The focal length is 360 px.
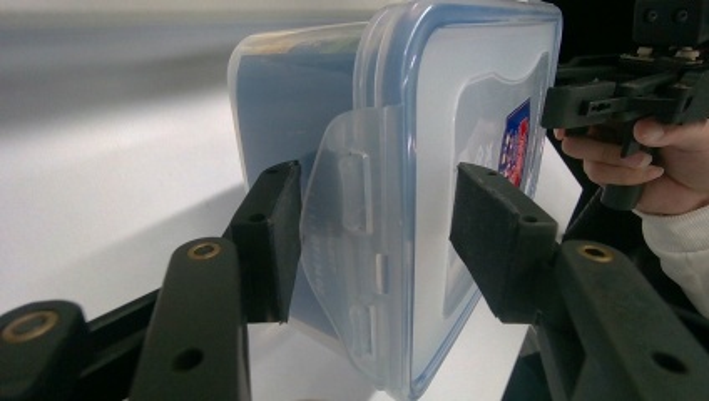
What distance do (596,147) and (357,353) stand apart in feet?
0.771

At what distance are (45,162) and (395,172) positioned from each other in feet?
0.464

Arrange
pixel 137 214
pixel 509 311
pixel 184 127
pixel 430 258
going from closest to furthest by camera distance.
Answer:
pixel 509 311, pixel 430 258, pixel 137 214, pixel 184 127

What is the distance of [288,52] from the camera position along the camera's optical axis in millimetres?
108

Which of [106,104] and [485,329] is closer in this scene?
[106,104]

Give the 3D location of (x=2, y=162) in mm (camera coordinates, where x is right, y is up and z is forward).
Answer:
(-131, 14, 134)

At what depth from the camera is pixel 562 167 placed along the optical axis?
1.737ft

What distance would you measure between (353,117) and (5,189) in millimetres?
133

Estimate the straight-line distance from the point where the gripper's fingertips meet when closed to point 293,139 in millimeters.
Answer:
30

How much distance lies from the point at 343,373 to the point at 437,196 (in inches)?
4.61

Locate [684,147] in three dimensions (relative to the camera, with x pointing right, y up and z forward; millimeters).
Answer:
(210, 34, 229)

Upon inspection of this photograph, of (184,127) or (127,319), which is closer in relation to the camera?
(127,319)

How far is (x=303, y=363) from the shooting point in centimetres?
17.3

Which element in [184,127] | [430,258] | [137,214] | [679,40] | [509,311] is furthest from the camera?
[679,40]

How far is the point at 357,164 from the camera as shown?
97mm

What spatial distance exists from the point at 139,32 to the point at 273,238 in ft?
0.566

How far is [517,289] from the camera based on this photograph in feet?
0.271

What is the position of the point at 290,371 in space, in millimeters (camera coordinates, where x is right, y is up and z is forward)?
(-30, -79, 167)

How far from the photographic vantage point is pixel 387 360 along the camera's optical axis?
0.119m

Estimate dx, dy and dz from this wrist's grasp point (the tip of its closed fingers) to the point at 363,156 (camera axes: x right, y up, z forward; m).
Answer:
(-0.002, 0.007, -0.012)

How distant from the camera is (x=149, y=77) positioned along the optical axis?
0.184 metres

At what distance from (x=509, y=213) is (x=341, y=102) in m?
0.051

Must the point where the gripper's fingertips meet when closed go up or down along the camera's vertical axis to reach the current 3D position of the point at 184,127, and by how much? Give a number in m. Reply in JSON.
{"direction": "up", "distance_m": 0.033}

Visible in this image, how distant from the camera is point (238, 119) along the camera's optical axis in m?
0.134

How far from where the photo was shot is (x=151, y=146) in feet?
0.561

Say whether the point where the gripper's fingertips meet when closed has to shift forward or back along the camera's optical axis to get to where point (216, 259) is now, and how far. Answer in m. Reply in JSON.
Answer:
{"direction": "back", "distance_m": 0.037}

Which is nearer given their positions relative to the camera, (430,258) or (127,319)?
(127,319)
